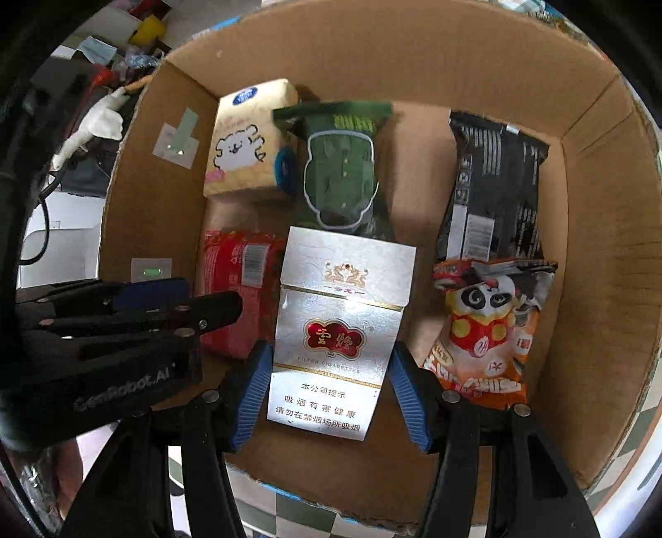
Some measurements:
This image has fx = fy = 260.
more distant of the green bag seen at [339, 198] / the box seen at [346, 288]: green bag
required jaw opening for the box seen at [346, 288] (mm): 55
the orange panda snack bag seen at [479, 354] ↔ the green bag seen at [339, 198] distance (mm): 124
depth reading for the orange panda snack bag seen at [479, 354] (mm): 124
